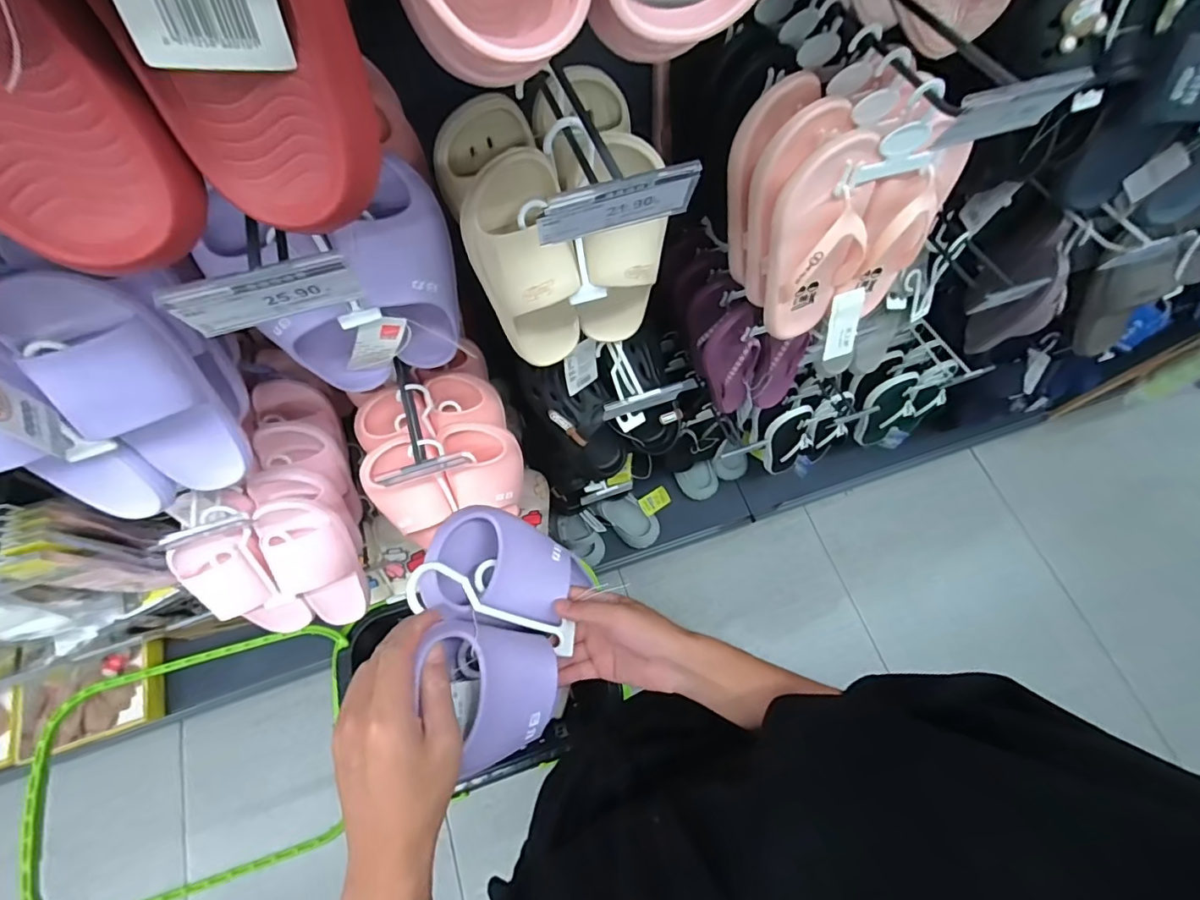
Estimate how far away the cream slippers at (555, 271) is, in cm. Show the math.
Endpoints: (537, 148), (537, 366)
Actual size ≈ 22.7 cm
Apparent size = 366 − 148 = 218 px
Focal length ≈ 510 px
Distance from the camera = focal length × actual size / apparent size = 510 × 22.7 / 218 = 53.1 cm
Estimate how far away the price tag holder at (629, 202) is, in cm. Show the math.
Endpoints: (535, 223), (697, 182)
Actual size ≈ 11.0 cm
Apparent size = √((697 − 535)² + (223 − 182)²) = 167 px
Distance from the camera = focal length × actual size / apparent size = 510 × 11.0 / 167 = 33.6 cm
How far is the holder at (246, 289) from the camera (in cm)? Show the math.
Endpoints: (171, 315), (352, 272)
Actual size ≈ 11.4 cm
Apparent size = √((352 − 171)² + (315 − 272)²) = 186 px
Distance from the camera = focal length × actual size / apparent size = 510 × 11.4 / 186 = 31.3 cm
